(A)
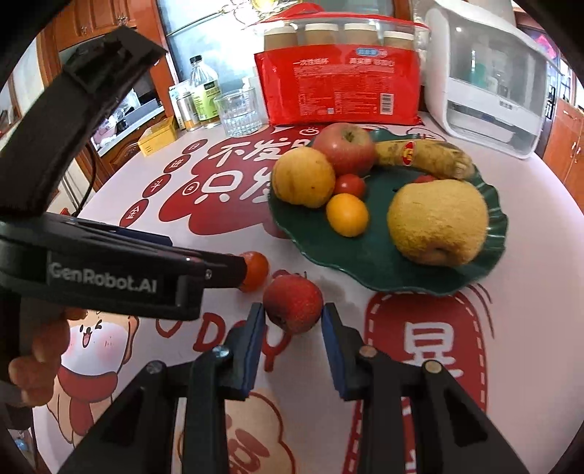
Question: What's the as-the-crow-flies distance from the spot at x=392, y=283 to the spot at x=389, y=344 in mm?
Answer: About 39 millimetres

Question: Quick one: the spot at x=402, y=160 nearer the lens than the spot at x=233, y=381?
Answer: Nope

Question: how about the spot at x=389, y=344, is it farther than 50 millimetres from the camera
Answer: Yep

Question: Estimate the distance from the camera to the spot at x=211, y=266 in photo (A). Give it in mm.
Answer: About 103 millimetres

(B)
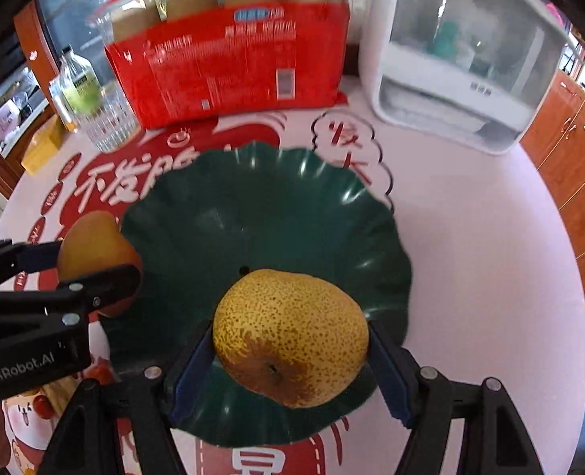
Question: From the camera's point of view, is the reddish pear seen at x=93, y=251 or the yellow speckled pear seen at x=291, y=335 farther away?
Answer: The reddish pear

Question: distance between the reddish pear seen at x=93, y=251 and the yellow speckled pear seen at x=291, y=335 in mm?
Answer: About 115 millimetres

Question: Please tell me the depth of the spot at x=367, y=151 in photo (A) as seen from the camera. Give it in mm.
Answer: About 185 millimetres

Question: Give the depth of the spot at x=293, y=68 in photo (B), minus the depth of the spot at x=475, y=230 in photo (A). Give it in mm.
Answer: 135 millimetres

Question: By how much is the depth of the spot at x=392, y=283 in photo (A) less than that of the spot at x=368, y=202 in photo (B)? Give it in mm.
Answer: 59 millimetres

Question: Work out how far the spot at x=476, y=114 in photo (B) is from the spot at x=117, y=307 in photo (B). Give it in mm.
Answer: About 416 millimetres

